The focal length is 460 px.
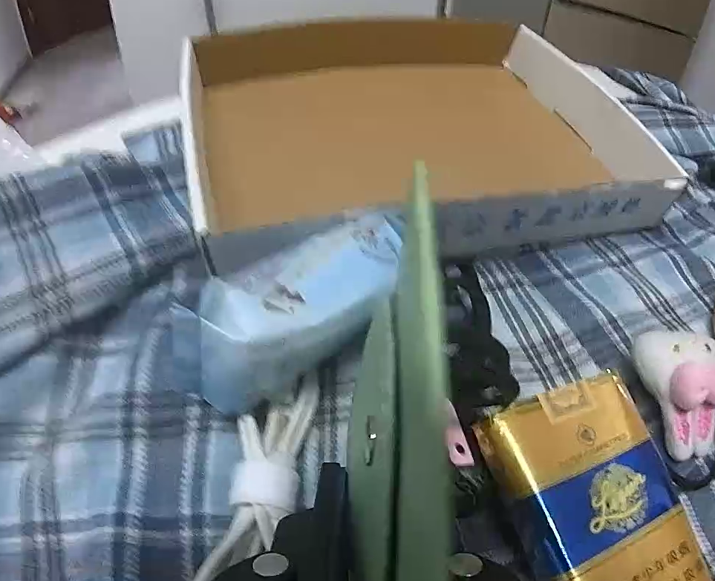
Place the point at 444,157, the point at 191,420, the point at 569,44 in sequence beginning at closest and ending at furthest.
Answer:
the point at 191,420, the point at 444,157, the point at 569,44

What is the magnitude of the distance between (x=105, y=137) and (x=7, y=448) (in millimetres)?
216

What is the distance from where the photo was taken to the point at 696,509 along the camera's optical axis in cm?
12.1

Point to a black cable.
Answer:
[477,348]

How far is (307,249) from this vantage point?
137 millimetres

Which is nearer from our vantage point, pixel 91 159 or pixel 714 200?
pixel 91 159

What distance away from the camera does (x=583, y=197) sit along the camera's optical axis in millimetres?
177

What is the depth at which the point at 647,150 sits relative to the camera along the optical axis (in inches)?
8.50

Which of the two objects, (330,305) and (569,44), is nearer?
(330,305)

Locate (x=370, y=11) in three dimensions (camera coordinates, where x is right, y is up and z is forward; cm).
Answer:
(3.4, 81.3, 114.1)

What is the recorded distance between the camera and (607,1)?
754 millimetres

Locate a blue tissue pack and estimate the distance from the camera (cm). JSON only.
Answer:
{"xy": [284, 318], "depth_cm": 11.0}

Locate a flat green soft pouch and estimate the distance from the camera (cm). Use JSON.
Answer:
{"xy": [418, 378], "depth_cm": 7.2}

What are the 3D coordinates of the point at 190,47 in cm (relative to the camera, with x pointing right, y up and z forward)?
(-9.8, 14.8, 23.2)

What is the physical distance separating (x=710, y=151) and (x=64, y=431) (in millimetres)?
413

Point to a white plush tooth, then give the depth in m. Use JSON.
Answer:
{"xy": [685, 378], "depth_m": 0.130}

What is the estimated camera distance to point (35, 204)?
160 millimetres

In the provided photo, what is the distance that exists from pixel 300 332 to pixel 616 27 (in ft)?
3.706

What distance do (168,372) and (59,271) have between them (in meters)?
0.066

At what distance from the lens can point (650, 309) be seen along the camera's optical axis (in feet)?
0.600

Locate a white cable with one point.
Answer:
[262,467]

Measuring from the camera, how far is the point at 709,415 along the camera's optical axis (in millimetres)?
133

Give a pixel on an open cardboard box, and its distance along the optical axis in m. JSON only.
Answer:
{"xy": [585, 87], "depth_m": 0.251}
